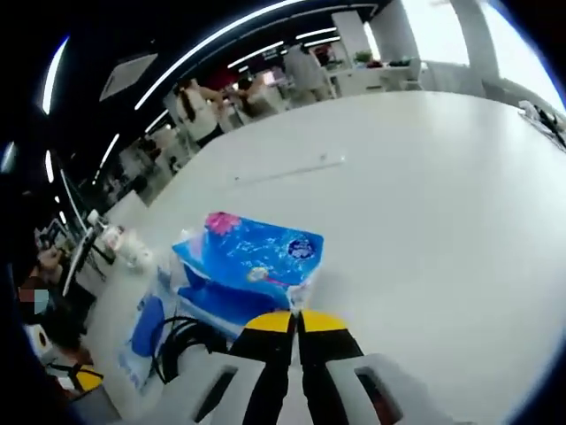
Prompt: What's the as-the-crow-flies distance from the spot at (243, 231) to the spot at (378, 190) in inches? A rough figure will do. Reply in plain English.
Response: It's about 7 inches.

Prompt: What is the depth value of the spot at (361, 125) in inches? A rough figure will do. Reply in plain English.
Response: I'd say 16 inches.

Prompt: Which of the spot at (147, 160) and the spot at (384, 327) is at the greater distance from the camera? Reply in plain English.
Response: The spot at (147, 160).

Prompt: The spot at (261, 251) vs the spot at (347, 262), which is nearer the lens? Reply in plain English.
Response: The spot at (261, 251), by the look of it.

